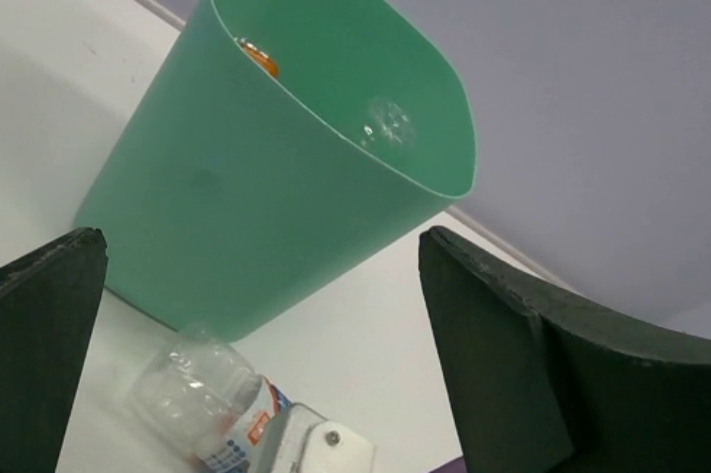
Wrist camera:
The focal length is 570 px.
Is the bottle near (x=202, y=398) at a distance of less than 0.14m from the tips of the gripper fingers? No
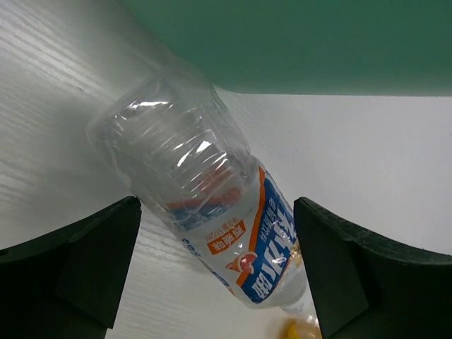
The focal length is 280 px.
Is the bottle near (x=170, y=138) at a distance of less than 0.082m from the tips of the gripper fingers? Yes
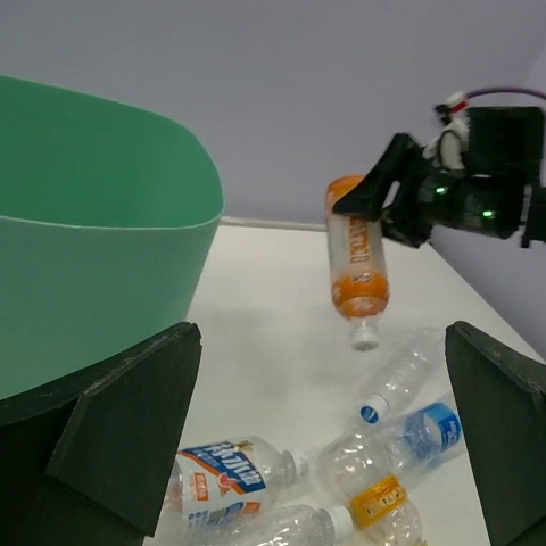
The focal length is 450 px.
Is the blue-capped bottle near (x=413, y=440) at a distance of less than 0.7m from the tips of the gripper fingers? Yes
